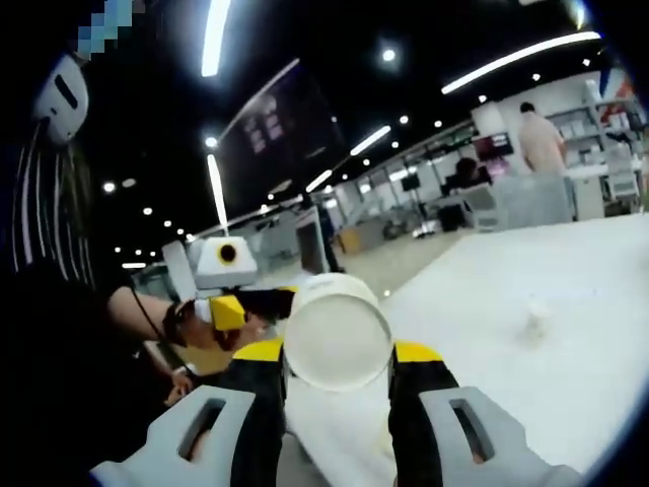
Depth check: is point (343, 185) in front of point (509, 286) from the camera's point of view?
no

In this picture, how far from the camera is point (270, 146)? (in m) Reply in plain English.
From the lens, point (270, 146) is about 0.628 meters away.

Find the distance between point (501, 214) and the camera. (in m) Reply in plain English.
The distance from the camera to point (501, 214) is 0.885 meters.

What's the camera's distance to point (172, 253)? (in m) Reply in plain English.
The image puts point (172, 253) at a depth of 4.960 meters.

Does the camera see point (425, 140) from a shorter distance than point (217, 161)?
no

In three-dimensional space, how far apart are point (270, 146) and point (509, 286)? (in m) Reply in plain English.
From point (270, 146) to point (509, 286) it is 0.858 meters.

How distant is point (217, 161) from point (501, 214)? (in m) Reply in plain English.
The distance of point (501, 214) from point (217, 161) is about 1.428 meters.

